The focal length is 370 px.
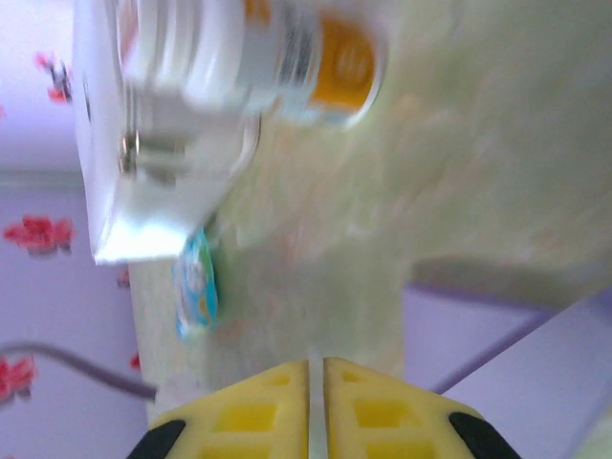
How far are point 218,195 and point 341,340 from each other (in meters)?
0.167

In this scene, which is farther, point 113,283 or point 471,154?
point 113,283

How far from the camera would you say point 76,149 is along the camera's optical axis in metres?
0.710

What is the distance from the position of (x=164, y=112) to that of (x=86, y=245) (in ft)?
2.211

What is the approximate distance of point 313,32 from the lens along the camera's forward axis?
0.490 ft

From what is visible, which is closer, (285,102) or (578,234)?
(578,234)

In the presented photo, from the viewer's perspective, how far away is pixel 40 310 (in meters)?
0.702

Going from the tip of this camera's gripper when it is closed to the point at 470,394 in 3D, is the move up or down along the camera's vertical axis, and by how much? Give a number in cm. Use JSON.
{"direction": "down", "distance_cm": 2.8}

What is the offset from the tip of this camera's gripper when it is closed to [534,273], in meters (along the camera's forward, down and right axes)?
(0.031, -0.022, 0.074)

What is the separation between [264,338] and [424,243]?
0.167m

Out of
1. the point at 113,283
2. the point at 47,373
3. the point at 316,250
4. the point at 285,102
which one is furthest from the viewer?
the point at 113,283

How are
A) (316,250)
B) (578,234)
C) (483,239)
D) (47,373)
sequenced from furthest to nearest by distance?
(47,373) > (316,250) > (483,239) > (578,234)

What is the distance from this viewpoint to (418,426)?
6.1cm

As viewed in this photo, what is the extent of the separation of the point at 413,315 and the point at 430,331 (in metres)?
0.010

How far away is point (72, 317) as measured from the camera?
724mm

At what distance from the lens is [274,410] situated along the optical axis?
68 millimetres

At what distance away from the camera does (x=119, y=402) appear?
718 mm

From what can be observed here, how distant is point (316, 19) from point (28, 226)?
0.814 metres

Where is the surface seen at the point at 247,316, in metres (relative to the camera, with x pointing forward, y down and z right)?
(0.306, 0.071, -0.050)

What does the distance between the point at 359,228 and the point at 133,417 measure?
2.439 feet

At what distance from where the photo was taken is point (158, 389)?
1.919 ft

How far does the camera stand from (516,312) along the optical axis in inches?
5.10

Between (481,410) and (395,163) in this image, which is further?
(395,163)

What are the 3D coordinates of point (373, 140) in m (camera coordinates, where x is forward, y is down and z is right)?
(0.180, -0.044, 0.031)

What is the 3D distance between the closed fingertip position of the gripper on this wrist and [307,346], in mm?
149

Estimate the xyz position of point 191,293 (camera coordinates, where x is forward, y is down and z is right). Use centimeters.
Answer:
(35.1, 5.9, -11.0)

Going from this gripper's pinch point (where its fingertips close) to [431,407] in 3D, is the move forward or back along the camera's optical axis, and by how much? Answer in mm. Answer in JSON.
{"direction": "back", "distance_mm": 27}
